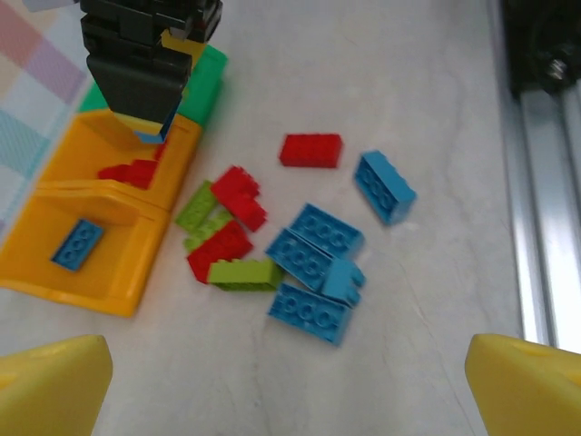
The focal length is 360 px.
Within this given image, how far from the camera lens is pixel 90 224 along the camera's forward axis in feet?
1.469

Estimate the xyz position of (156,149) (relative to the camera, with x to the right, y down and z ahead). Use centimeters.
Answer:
(-18.1, -9.8, 50.1)

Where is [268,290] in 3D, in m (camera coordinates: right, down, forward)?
(-0.016, 0.067, 0.336)

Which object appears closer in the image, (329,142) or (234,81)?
(329,142)

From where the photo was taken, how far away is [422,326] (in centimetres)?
27.5

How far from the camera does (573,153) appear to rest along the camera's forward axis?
0.953 feet

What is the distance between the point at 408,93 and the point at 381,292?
22.0cm

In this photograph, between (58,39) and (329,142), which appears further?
(58,39)

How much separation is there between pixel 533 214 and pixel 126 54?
320 mm

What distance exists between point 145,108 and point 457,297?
0.268m

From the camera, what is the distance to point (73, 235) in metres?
0.443

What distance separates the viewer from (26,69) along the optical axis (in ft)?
2.125

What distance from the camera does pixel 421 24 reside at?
0.419m

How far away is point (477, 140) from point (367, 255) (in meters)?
0.149

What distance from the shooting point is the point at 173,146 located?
42.5 centimetres

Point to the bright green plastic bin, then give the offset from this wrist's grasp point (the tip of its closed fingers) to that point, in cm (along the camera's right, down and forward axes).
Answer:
(207, 80), offset (-10.4, -21.9, 37.7)

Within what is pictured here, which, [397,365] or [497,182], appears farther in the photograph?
[497,182]

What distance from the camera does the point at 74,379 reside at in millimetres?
78
